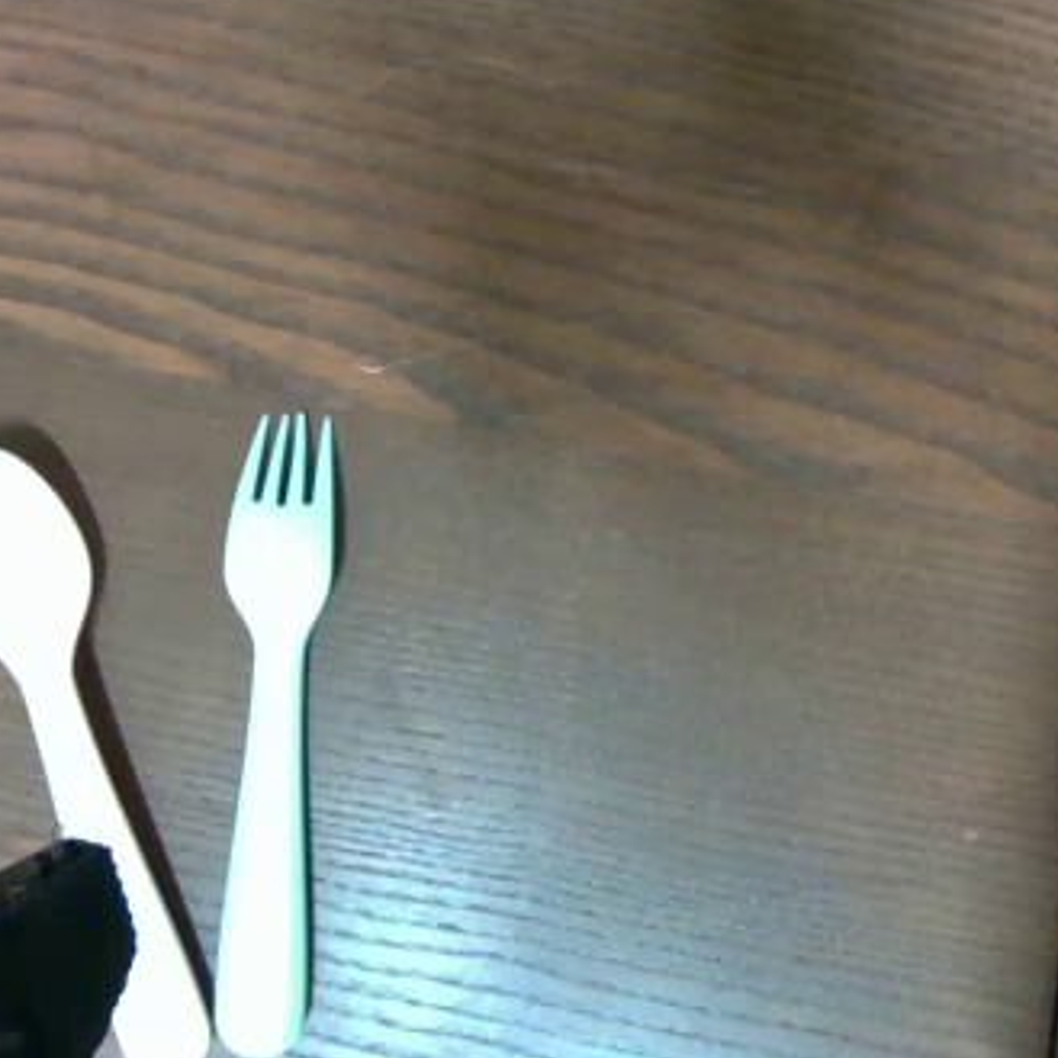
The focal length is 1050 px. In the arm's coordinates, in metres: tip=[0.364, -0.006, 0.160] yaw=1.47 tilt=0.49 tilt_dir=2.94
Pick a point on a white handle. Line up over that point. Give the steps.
White handle: pixel (258, 1017)
Going straight down, the gripper lands at: (560, 686)
Offset right in the image ≈ -0.074 m
Offset up in the image ≈ -0.081 m
Image right, in the arm's axes = (cos(yaw), sin(yaw)) = (cos(1.47), sin(1.47)) = (0.101, 0.995)
Image up, in the arm's axes = (-sin(yaw), cos(yaw)) = (-0.995, 0.101)
Move = offset right * image right + offset up * image up = -0.074 * (0.101, 0.995) + (-0.081) * (-0.995, 0.101) = (0.073, -0.082) m
New position = tip + move = (0.364, -0.006) + (0.073, -0.082) = (0.437, -0.088) m
Length of the move = sqrt(0.073^2 + (-0.082)^2) = 0.110 m
Already lined up (within 0.02 m)? 0.110 >= 0.02, so no
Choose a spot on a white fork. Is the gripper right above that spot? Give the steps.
White fork: pixel (281, 529)
Going straight down, the gripper lands at: (560, 686)
Offset right in the image ≈ -0.068 m
Offset up in the image ≈ 0.039 m
Image right, in the arm's axes = (cos(yaw), sin(yaw)) = (cos(1.47), sin(1.47)) = (0.101, 0.995)
Image up, in the arm's axes = (-sin(yaw), cos(yaw)) = (-0.995, 0.101)
Move = offset right * image right + offset up * image up = -0.068 * (0.101, 0.995) + 0.039 * (-0.995, 0.101) = (-0.046, -0.064) m
New position = tip + move = (0.364, -0.006) + (-0.046, -0.064) = (0.318, -0.070) m
Length of the move = sqrt((-0.046)^2 + (-0.064)^2) = 0.079 m
Lined up (within 0.02 m)? 0.079 >= 0.02, so no
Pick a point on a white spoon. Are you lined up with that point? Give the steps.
White spoon: pixel (17, 551)
Going straight down, the gripper lands at: (560, 686)
Offset right in the image ≈ -0.133 m
Offset up in the image ≈ 0.034 m
Image right, in the arm's axes = (cos(yaw), sin(yaw)) = (cos(1.47), sin(1.47)) = (0.101, 0.995)
Image up, in the arm's axes = (-sin(yaw), cos(yaw)) = (-0.995, 0.101)
Move = offset right * image right + offset up * image up = -0.133 * (0.101, 0.995) + 0.034 * (-0.995, 0.101) = (-0.047, -0.129) m
New position = tip + move = (0.364, -0.006) + (-0.047, -0.129) = (0.317, -0.135) m
Length of the move = sqrt((-0.047)^2 + (-0.129)^2) = 0.137 m
Lined up (within 0.02 m)? 0.137 >= 0.02, so no
